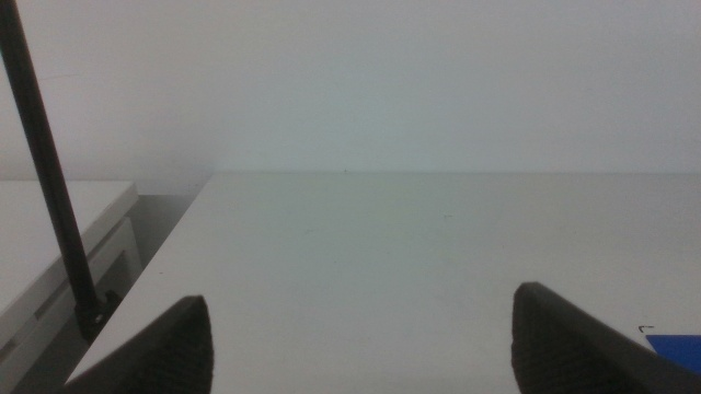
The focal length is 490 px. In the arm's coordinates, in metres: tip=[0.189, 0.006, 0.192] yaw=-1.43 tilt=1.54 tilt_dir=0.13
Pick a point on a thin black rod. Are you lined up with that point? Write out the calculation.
Thin black rod: at (49, 175)
Spot straight below the gripper: below the picture
Gap right in the picture ≈ -0.253 m
Gap up in the picture ≈ 0.297 m
Picture right, in the arm's axes = (cos(yaw), sin(yaw)) = (cos(-1.43), sin(-1.43)) = (0.140, -0.990)
Picture up, in the arm's axes = (-sin(yaw), cos(yaw)) = (0.990, 0.140)
Move = gap right × picture right + gap up × picture up = -0.253 × (0.140, -0.990) + 0.297 × (0.990, 0.140) = (0.259, 0.292) m
Goal = tip + move = (0.189, 0.006) + (0.259, 0.292) = (0.448, 0.298) m
Length of the move = √(0.259² + 0.292²) = 0.390 m
Lined up (within 0.02 m)? 0.390 ≥ 0.02, so no
